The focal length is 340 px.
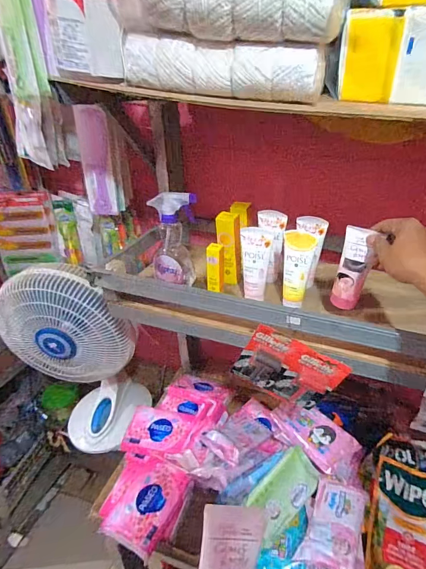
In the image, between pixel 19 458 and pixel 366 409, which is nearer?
pixel 366 409

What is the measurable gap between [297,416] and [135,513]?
38.8 centimetres

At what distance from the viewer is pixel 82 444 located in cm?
103.7

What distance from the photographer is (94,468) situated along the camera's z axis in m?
1.684

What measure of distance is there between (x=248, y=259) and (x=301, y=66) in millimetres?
310

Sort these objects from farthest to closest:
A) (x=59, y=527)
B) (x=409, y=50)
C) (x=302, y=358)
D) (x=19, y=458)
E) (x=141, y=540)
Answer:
(x=59, y=527) → (x=19, y=458) → (x=141, y=540) → (x=302, y=358) → (x=409, y=50)

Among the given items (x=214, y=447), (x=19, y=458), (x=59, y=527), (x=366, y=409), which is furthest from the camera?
(x=59, y=527)

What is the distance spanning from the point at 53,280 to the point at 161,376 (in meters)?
0.590

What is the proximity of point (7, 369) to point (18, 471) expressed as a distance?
42.1 cm

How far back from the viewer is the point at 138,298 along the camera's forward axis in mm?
644

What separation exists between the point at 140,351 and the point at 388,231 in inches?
37.28

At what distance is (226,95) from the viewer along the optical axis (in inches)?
17.83

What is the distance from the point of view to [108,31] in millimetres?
482

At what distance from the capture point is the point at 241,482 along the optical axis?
2.171 feet

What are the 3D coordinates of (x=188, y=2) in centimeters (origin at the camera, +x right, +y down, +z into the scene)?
(-2.6, -33.1, 40.0)

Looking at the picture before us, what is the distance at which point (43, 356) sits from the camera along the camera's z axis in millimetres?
916

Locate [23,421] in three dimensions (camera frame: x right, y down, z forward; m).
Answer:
(-0.682, 0.501, 1.329)

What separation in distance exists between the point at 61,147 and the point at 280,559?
3.092 ft

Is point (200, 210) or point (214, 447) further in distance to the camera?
point (200, 210)

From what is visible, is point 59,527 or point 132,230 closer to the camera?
point 132,230

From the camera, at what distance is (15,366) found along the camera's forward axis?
48.24 inches

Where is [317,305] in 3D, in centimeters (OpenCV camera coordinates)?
(20.7, 4.0, 64.6)

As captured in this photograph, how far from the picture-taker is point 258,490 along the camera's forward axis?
0.656 meters
